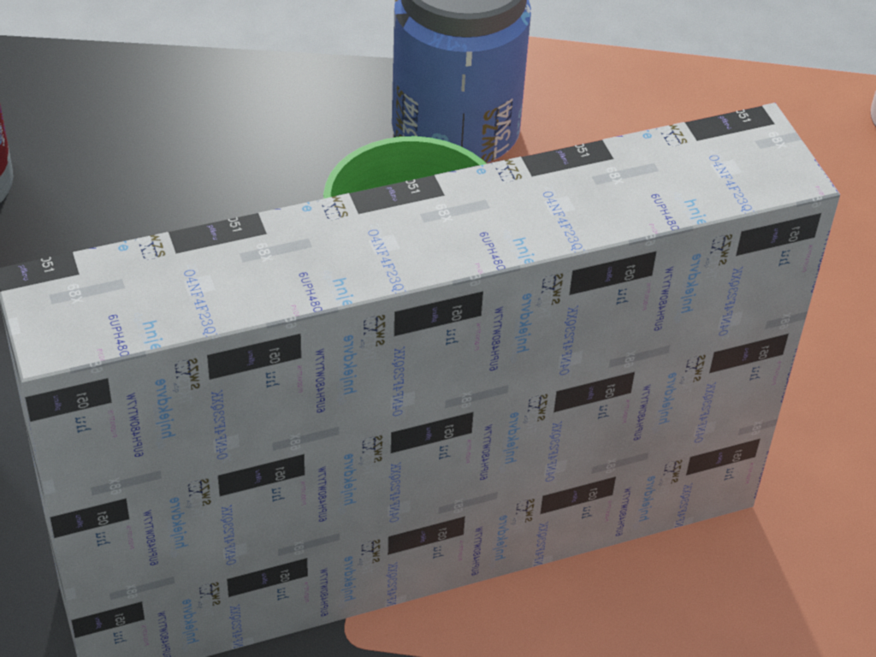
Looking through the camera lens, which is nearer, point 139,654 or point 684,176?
point 684,176

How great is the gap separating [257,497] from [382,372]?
0.074 metres

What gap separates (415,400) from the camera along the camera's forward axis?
669 millimetres

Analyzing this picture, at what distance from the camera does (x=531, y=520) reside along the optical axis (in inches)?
29.74

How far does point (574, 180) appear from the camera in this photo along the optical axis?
0.665 m

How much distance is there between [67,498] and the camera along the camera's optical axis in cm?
64.2

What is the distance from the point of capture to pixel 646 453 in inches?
29.45

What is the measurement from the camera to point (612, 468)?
0.747 metres

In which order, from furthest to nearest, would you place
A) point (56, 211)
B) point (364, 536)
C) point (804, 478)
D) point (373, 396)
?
point (56, 211)
point (804, 478)
point (364, 536)
point (373, 396)

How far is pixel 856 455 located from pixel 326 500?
0.895 feet

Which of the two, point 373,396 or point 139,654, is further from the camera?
point 139,654

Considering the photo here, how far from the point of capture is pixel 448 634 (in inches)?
29.90

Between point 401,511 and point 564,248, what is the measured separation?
0.461ft

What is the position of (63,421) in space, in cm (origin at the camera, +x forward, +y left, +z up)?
(61.2, 12.7, -3.1)

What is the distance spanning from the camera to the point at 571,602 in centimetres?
77.2

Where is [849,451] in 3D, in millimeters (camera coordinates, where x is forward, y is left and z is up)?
(834, -190, -57)

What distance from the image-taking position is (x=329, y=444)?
2.202 feet

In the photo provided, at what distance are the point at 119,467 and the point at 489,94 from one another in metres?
0.348

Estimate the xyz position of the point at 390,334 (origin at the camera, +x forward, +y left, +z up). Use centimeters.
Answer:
(63.7, 1.7, -0.2)

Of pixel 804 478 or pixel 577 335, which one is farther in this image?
pixel 804 478

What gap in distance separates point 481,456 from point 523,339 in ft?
0.217

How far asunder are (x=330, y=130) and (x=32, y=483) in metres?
0.270

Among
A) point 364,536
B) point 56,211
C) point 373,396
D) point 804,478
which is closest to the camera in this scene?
point 373,396
